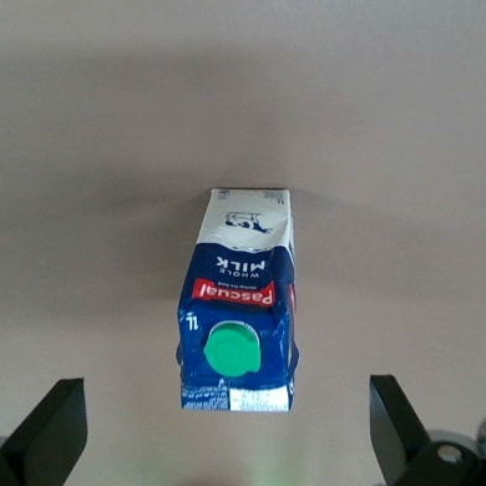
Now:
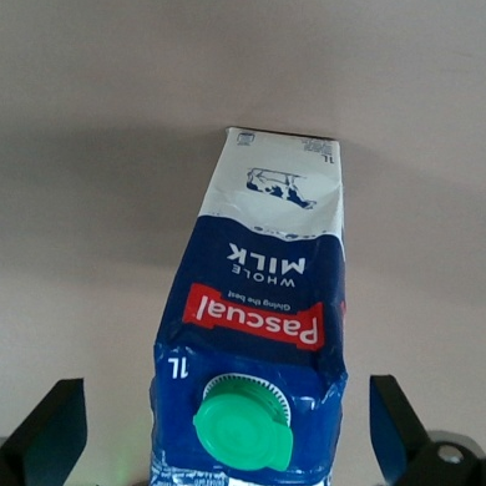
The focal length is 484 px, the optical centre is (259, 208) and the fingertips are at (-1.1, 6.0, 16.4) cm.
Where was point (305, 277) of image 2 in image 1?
[265, 271]
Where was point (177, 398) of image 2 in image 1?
[194, 342]
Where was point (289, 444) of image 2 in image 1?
[258, 353]
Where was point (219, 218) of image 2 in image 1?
[210, 243]
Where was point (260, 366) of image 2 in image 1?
[239, 315]
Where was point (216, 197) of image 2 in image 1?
[206, 232]
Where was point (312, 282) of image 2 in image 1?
[269, 273]
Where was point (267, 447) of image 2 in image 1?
[246, 358]
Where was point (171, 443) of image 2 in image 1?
[192, 372]
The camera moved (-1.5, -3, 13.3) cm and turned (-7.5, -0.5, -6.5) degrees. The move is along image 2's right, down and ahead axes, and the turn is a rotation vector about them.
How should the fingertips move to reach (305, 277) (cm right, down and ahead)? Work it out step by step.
Match in image 1: (265, 271)
Lens distortion: small
With the camera's turn undone = (265, 271) rotated by (7.5, 0.5, 6.5) degrees = (266, 208)
Parallax in y = 208 − 277 = -69 px
Pixels from centre = 208 − 208 = 0 px
Depth = (focal length × move down − pixels from centre × move ahead) / parallax = (484 × (-3) − 0 × 13.3) / (-69) = (-1452 − 0) / (-69) = -1452 / (-69) = 21.0 cm
Right of the camera = (x − centre x) × depth / focal length = (305 − 259) × 21.0 / 484 = 2.0 cm
Down from the camera = (y − centre y) × depth / focal length = (277 − 208) × 21.0 / 484 = 3.0 cm
From the fingertips = (right, down, depth) − fingertips = (2.0, 3.0, 21.0) − (-1.1, 6.0, 16.4) = (3.1, -3.0, 4.6) cm
Is that point where the fingertips would close? no
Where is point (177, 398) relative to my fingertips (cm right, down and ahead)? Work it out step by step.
Match in image 1: (194, 342)
Lens distortion: small
With the camera's turn undone = (194, 342) rotated by (7.5, 0.5, 6.5) degrees = (189, 268)
Parallax in y = 268 − 398 = -130 px
Pixels from centre = 268 − 208 = 60 px
Depth = (focal length × move down − pixels from centre × move ahead) / parallax = (484 × (-3) − 60 × 13.3) / (-130) = (-1452 − 798) / (-130) = -2250 / (-130) = 17.3 cm
Right of the camera = (x − centre x) × depth / focal length = (177 − 259) × 17.3 / 484 = -2.9 cm
Down from the camera = (y − centre y) × depth / focal length = (398 − 208) × 17.3 / 484 = 6.8 cm
From the fingertips = (right, down, depth) − fingertips = (-2.9, 6.8, 17.3) − (-1.1, 6.0, 16.4) = (-1.8, 0.8, 0.9) cm
Is that point where the fingertips would close? maybe
